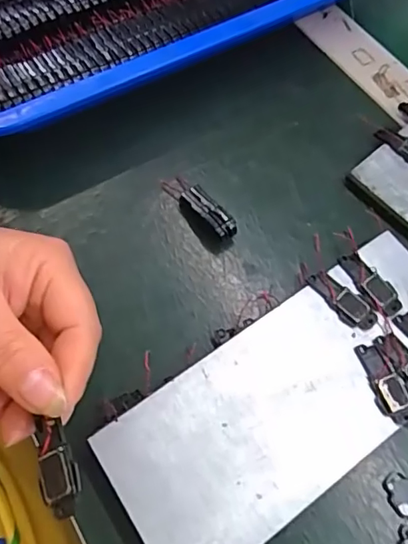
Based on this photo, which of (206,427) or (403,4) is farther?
(403,4)

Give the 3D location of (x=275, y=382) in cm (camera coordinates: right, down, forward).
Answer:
(3.5, 5.4, 27.0)

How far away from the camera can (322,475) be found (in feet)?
0.845

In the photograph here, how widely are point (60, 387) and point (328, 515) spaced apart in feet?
0.485

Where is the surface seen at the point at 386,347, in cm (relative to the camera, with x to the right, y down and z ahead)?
(9.2, 3.7, 27.9)

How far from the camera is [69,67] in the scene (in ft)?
1.045

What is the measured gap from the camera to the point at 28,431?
212mm

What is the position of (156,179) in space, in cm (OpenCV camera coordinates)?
(-3.0, -5.9, 32.3)

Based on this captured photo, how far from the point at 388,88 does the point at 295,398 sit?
230mm

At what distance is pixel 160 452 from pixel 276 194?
0.167m

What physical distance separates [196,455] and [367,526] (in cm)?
8.7

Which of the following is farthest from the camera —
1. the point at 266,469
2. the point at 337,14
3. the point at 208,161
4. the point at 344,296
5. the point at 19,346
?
the point at 337,14

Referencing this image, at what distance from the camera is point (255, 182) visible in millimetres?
331

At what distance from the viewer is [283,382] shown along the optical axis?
271 mm

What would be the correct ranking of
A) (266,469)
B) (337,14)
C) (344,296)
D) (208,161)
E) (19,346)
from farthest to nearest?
(337,14) > (208,161) > (344,296) > (266,469) > (19,346)

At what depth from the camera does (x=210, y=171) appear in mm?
331

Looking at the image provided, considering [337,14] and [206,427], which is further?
[337,14]

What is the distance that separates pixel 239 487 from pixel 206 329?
0.260 feet

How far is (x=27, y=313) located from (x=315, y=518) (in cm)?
16.5

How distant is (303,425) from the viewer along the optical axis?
10.42 inches

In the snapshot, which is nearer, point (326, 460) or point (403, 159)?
point (326, 460)

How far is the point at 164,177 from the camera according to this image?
1.063 feet

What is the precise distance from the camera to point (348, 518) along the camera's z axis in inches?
10.47
